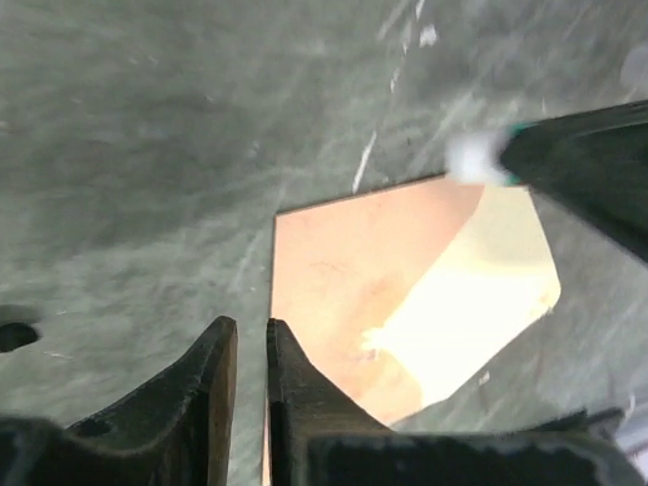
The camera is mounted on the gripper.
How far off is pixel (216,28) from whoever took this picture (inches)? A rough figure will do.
6
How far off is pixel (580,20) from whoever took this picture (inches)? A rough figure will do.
10
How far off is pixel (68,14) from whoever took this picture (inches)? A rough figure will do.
5
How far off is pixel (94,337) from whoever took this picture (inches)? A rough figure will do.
7
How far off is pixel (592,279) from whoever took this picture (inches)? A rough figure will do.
15
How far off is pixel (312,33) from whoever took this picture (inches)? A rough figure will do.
7
